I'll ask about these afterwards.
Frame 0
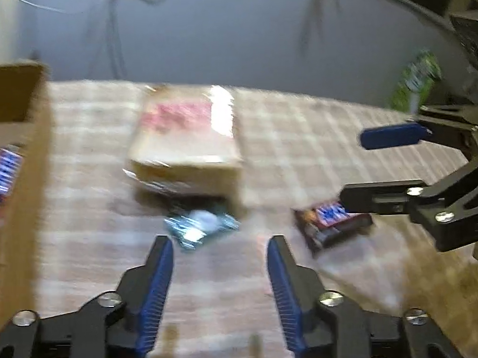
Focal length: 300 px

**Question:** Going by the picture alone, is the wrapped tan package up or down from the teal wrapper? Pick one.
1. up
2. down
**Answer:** 1

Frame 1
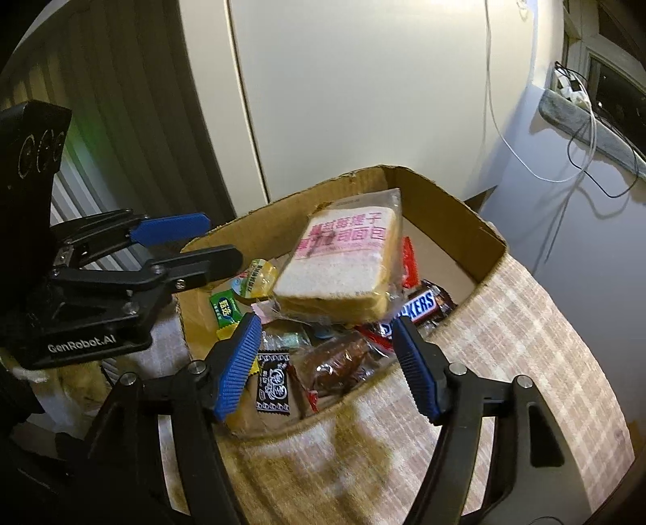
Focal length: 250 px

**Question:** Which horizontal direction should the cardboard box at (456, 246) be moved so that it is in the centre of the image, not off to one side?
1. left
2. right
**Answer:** 1

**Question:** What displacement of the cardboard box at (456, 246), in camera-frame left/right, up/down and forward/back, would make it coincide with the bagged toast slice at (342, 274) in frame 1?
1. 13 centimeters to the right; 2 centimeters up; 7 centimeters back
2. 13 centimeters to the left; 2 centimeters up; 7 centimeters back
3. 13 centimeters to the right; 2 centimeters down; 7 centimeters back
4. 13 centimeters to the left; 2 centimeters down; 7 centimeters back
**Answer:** 4

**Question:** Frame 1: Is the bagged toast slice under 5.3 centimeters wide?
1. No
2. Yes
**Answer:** 1

